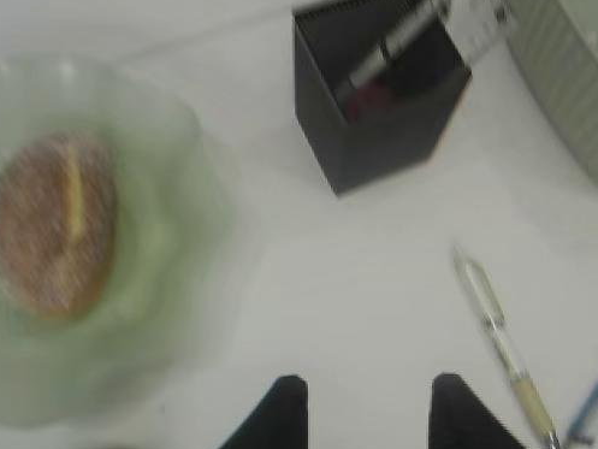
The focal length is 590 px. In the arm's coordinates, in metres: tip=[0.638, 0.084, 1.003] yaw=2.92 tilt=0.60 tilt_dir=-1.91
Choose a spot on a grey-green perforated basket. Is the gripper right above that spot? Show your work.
Grey-green perforated basket: pixel (578, 43)
Going straight down, the gripper lands at: (328, 403)
Error right in the picture: about 0.133 m
Error up in the picture: about 0.200 m
Picture right, in the arm's axes = (cos(yaw), sin(yaw)) = (cos(2.92), sin(2.92)) = (-0.976, 0.220)
Picture up, in the arm's axes = (-sin(yaw), cos(yaw)) = (-0.220, -0.976)
Move = error right * picture right + error up * picture up = 0.133 * (-0.976, 0.220) + 0.200 * (-0.220, -0.976) = (-0.174, -0.166) m
Goal = tip + move = (0.638, 0.084) + (-0.174, -0.166) = (0.464, -0.082) m
Length of the move = sqrt((-0.174)^2 + (-0.166)^2) = 0.240 m
Lined up (within 0.02 m)? 0.240 >= 0.02, so no
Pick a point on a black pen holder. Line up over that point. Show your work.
Black pen holder: pixel (369, 137)
Going straight down, the gripper lands at: (328, 403)
Error right in the picture: about 0.016 m
Error up in the picture: about 0.138 m
Picture right, in the arm's axes = (cos(yaw), sin(yaw)) = (cos(2.92), sin(2.92)) = (-0.976, 0.220)
Picture up, in the arm's axes = (-sin(yaw), cos(yaw)) = (-0.220, -0.976)
Move = error right * picture right + error up * picture up = 0.016 * (-0.976, 0.220) + 0.138 * (-0.220, -0.976) = (-0.046, -0.131) m
Goal = tip + move = (0.638, 0.084) + (-0.046, -0.131) = (0.592, -0.047) m
Length of the move = sqrt((-0.046)^2 + (-0.131)^2) = 0.139 m
Lined up to begin with (within 0.02 m)? 0.139 >= 0.02, so no
